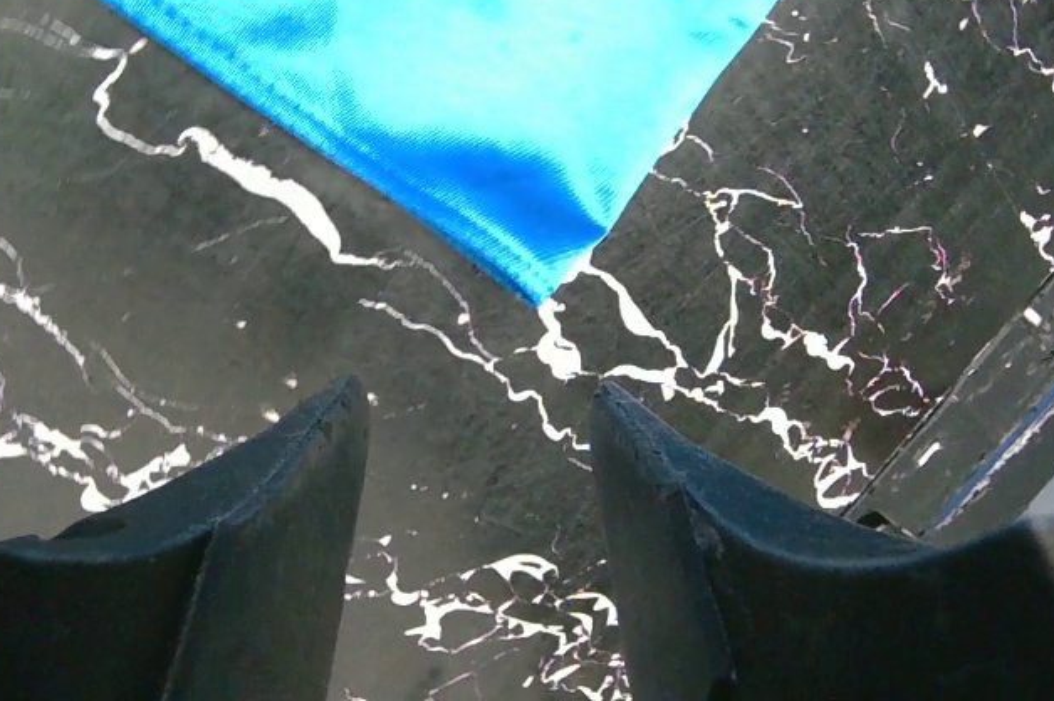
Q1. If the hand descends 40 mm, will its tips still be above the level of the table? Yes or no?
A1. Yes.

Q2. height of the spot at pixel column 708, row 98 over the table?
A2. About 0 mm.

